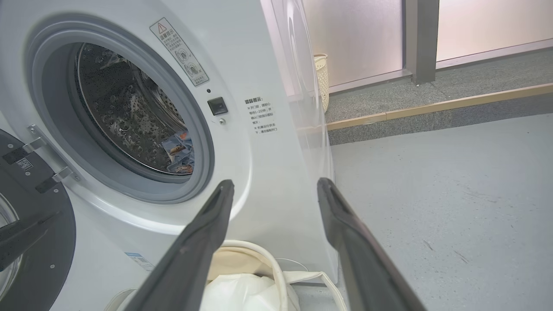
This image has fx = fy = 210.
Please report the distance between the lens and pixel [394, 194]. Looks like 68.4 centimeters.
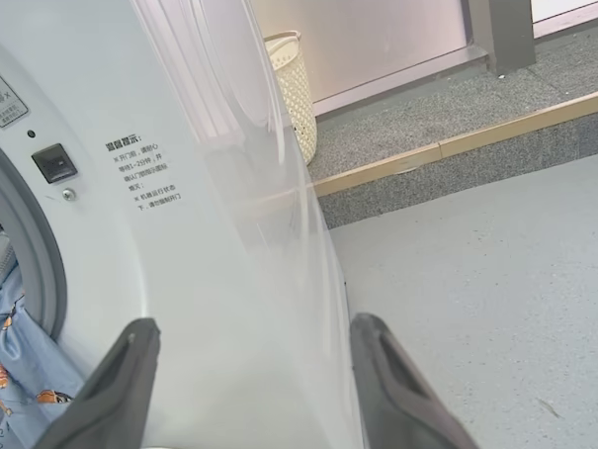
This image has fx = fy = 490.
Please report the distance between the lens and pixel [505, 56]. Looks like 112.0 centimeters.
